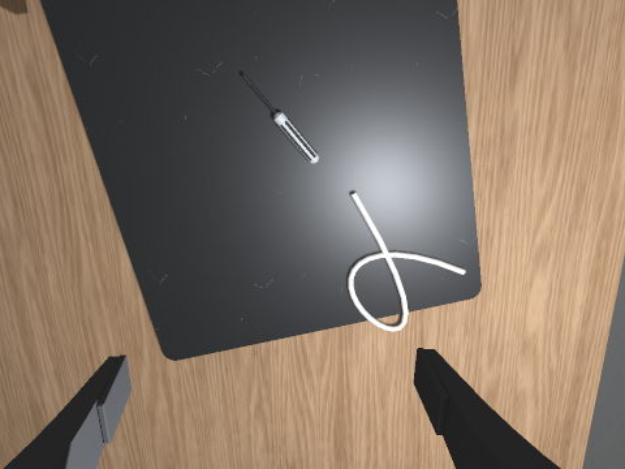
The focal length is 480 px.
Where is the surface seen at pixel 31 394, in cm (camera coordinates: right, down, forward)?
(-31.2, 17.8, 50.5)

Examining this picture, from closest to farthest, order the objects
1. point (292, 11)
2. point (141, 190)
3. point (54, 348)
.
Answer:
point (292, 11) → point (141, 190) → point (54, 348)

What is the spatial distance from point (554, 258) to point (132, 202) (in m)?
0.432

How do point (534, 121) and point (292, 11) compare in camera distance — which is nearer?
point (292, 11)

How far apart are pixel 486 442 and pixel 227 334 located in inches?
15.91

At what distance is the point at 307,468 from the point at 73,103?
480 mm

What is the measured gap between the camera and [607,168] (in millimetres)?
491

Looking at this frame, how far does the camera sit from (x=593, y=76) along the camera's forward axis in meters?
0.459

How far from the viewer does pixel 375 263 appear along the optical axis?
495 millimetres

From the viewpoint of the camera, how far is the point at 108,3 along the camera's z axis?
0.390m

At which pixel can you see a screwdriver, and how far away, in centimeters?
(289,129), 43.0 centimeters

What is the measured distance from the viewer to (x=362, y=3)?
414 mm

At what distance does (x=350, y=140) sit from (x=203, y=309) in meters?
0.227

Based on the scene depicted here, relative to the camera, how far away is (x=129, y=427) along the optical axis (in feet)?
1.747

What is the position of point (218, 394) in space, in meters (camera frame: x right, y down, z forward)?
(-0.107, 0.180, 0.530)

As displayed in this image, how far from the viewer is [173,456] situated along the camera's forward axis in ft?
1.809

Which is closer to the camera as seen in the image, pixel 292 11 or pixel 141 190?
pixel 292 11

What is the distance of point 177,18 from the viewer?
0.400 meters
